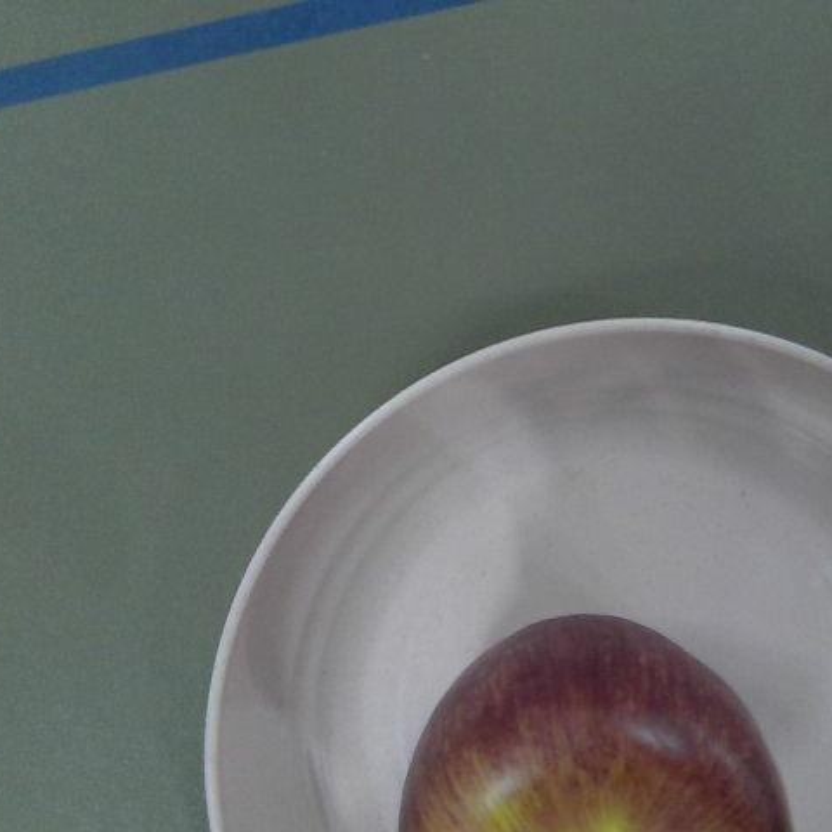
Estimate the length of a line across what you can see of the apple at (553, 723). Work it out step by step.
Actual span ≈ 6.3 cm
Edges: (429, 723), (753, 723)
Apparent span = 753 - 429 = 324 px
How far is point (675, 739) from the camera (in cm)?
13.8
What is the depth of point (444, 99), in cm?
20.8
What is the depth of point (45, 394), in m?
0.212
